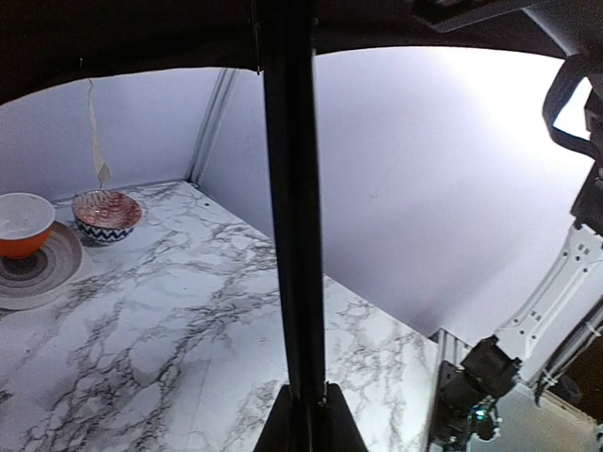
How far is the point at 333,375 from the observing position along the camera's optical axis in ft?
1.346

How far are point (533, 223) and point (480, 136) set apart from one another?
20.1 cm

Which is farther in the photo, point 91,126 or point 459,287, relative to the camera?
point 459,287

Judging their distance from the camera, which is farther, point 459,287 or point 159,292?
point 459,287

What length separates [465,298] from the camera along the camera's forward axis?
0.603 m

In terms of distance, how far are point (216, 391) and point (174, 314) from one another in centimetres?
12.4

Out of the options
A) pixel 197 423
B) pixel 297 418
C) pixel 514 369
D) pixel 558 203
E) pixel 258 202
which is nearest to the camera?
pixel 297 418

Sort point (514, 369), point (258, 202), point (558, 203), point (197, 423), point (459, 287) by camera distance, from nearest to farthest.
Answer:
point (197, 423)
point (514, 369)
point (558, 203)
point (459, 287)
point (258, 202)

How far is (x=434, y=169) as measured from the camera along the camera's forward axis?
1.888ft

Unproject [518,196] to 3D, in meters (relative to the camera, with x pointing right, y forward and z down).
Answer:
(0.407, 0.517, -0.069)

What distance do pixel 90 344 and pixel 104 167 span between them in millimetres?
415

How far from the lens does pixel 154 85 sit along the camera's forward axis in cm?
56.1

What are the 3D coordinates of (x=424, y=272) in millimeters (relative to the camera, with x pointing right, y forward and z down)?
(244, 629, 84)

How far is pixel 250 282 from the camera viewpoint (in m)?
0.520

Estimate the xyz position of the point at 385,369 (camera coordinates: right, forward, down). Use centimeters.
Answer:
(12.4, 45.9, 21.6)

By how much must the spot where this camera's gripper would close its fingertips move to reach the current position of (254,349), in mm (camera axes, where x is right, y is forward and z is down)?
(-70, 306, 103)

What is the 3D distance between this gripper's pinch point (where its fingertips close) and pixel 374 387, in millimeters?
378

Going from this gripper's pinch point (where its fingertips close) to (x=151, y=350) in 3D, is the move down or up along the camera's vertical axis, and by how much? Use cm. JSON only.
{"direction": "down", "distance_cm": 8.6}

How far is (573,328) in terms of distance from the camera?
0.501 meters

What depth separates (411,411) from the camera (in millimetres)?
394

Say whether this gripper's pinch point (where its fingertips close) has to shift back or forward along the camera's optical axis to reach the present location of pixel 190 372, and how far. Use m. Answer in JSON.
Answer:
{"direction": "forward", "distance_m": 0.232}

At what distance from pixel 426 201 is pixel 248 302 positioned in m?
0.387

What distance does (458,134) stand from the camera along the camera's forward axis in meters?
0.540

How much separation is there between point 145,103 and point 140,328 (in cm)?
46.5

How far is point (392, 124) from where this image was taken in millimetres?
589

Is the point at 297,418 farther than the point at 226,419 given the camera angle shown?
No

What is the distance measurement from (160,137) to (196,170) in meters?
0.162
